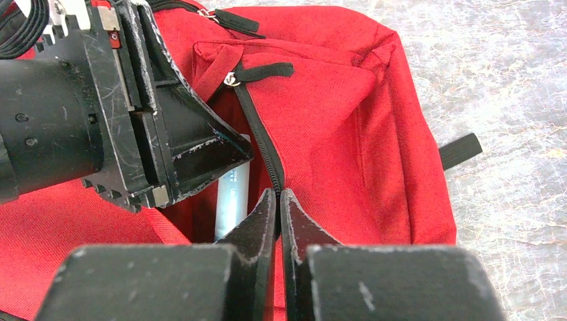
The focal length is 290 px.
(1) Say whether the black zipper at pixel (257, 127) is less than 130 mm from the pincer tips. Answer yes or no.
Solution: Yes.
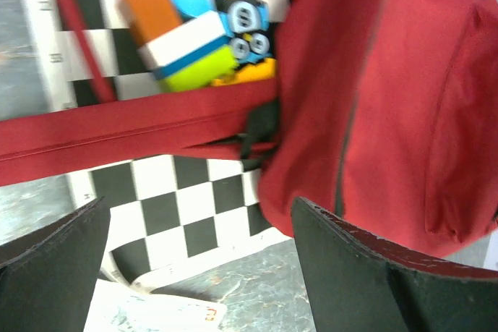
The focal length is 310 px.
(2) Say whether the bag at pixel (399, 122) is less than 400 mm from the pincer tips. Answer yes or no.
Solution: Yes.
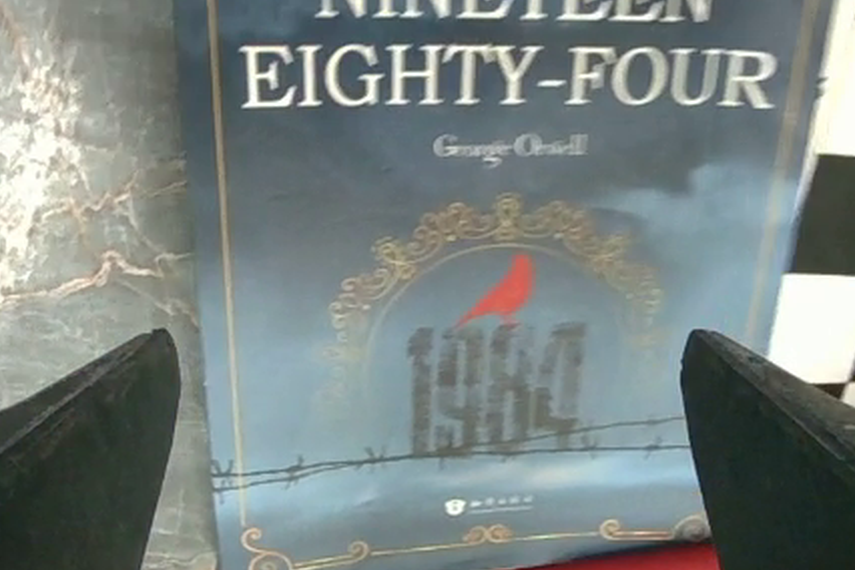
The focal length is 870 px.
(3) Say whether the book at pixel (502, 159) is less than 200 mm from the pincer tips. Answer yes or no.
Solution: Yes.
